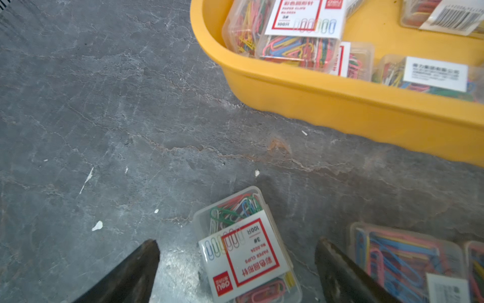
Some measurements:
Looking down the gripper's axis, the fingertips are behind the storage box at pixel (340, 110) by 1.5 in.
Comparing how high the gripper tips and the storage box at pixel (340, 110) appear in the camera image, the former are lower.
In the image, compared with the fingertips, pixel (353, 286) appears lower.
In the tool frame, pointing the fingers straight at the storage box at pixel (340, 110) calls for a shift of 2.4 in to the right and 2.5 in up.
